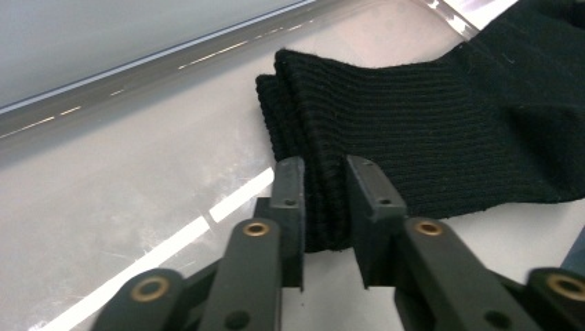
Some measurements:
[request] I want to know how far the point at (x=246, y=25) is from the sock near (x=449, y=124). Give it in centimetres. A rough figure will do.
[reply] I get 11 cm.
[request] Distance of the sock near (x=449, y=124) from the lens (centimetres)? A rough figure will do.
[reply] Looks like 13 cm.
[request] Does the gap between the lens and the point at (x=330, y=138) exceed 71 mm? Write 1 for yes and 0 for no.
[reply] 1
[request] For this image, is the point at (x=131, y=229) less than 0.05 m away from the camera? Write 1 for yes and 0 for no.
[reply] 0
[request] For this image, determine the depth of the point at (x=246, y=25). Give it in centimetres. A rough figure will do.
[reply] It's about 15 cm away.
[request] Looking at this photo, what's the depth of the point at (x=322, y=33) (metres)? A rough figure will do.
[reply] The point at (x=322, y=33) sits about 0.16 m away.
